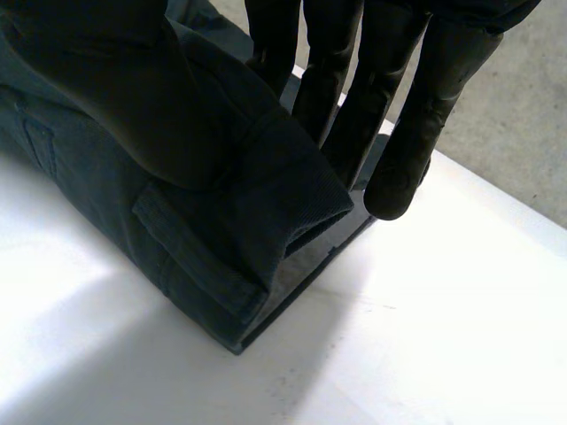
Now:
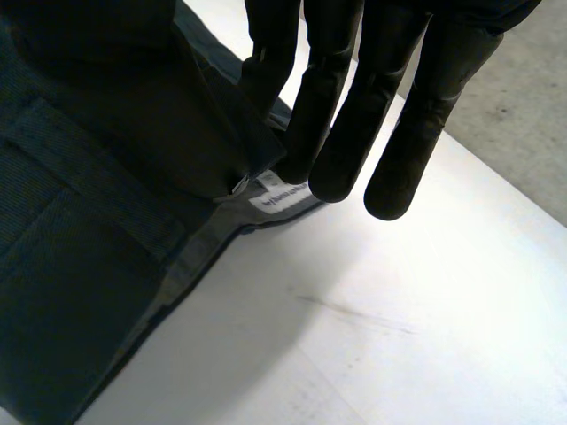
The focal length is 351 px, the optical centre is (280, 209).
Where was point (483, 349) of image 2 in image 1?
[471, 319]
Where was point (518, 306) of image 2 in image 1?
[498, 277]
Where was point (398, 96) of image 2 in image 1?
hidden
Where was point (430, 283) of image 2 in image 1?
[407, 260]
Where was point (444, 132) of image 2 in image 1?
hidden
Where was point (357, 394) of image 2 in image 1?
[343, 374]
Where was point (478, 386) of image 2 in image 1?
[472, 355]
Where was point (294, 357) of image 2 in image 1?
[268, 341]
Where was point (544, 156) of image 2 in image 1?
[498, 141]
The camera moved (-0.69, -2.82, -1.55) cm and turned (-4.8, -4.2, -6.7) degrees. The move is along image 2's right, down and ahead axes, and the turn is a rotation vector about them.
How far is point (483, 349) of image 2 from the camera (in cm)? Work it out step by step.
Same point in image 1: (471, 319)
Lens distortion: small
Corrected for the turn = (471, 319) rotated by (4.8, 4.2, 6.7) degrees = (487, 315)
Parallax in y = 315 − 349 = -34 px
Pixels from centre = 315 − 209 = 106 px
Depth = (focal length × move down − pixels from centre × move ahead) ÷ parallax = (351 × (-2.82) − 106 × (-1.55)) ÷ (-34) = (-989.82 − (-164.3)) ÷ (-34) = -825.52 ÷ (-34) = 24.3 cm
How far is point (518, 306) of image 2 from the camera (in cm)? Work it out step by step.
Same point in image 1: (498, 277)
Lens distortion: small
Corrected for the turn = (498, 277) rotated by (4.8, 4.2, 6.7) degrees = (523, 277)
Parallax in y = 277 − 306 = -29 px
Pixels from centre = 277 − 209 = 68 px
Depth = (focal length × move down − pixels from centre × move ahead) ÷ parallax = (351 × (-2.82) − 68 × (-1.55)) ÷ (-29) = (-989.82 − (-105.4)) ÷ (-29) = -884.42 ÷ (-29) = 30.5 cm
